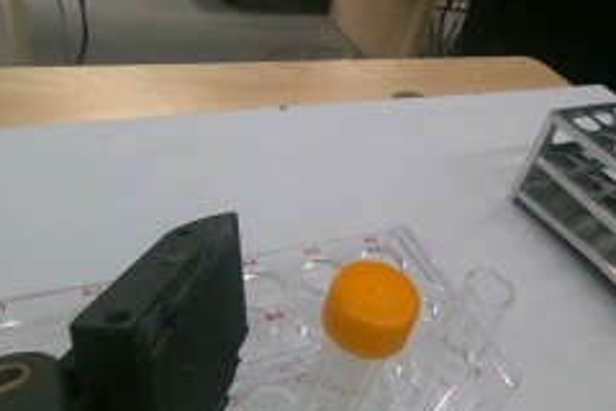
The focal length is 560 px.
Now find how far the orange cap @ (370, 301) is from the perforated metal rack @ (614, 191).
11.0 inches
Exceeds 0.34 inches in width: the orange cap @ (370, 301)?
yes
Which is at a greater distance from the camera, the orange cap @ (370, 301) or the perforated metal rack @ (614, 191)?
the perforated metal rack
